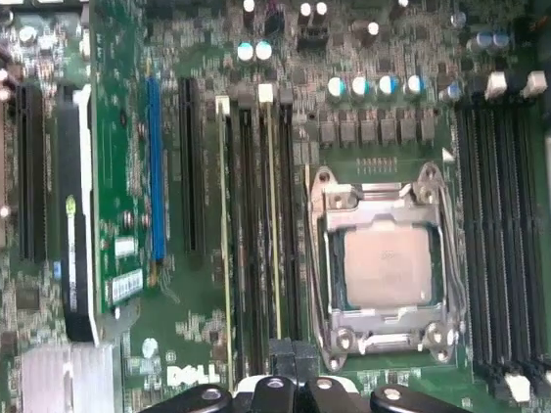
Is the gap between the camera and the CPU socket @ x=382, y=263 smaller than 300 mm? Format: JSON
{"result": true}
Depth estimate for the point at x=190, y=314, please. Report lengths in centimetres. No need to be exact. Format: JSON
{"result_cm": 20}
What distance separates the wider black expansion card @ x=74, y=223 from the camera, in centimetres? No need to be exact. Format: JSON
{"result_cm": 13}
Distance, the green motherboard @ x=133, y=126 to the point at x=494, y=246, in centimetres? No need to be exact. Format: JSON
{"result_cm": 19}
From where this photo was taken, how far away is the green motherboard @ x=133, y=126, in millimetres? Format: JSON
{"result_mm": 165}
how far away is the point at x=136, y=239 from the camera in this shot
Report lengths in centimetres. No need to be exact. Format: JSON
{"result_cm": 16}
